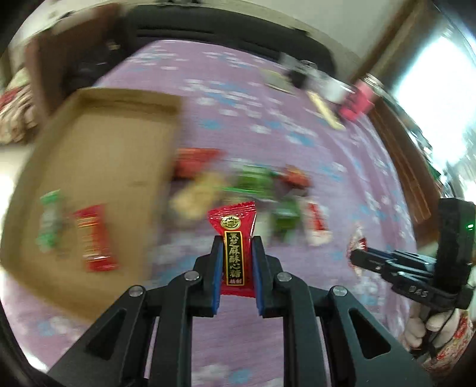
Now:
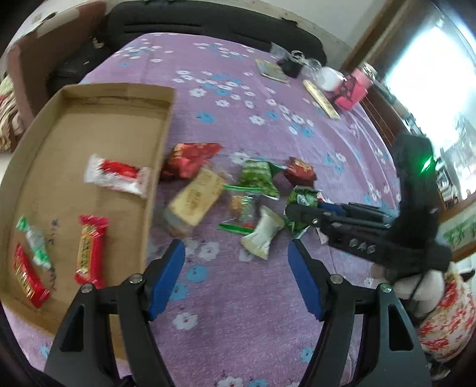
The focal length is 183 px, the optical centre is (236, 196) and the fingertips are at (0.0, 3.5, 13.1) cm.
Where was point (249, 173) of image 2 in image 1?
[247, 177]
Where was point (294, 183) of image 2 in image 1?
[289, 188]
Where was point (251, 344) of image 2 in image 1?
[236, 334]
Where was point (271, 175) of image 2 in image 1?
[267, 180]
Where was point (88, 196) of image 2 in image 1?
[99, 189]
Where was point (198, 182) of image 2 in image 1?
[200, 183]
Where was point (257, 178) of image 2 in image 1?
[253, 182]
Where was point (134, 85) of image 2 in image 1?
[145, 92]
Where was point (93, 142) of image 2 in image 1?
[108, 142]
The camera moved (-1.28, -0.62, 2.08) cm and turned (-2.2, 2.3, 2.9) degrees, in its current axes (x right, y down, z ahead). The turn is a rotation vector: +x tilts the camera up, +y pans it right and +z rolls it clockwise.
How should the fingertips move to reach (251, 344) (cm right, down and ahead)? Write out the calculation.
In image 1: (236, 334)
Lens distortion: too large to triangulate
Depth by eye: about 13.6 cm
Right of the camera: about 1.5 cm
Down from the camera: about 14.6 cm
Offset = (right, down, depth) - fingertips = (1.5, 14.6, 13.6) - (0.0, 3.5, 13.1) = (1.5, 11.1, 0.5) cm
Would closing now pinch that exact spot? no
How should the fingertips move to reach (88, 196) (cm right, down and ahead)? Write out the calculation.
In image 1: (99, 189)
Lens distortion: too large to triangulate
Depth by eye: about 14.5 cm
Right of the camera: about -15.4 cm
Down from the camera: about 0.0 cm
Offset = (right, down, depth) - fingertips = (-15.4, 0.0, 14.5) - (0.0, 3.5, 13.1) = (-15.4, -3.5, 1.4) cm
Would closing now pinch that exact spot? no
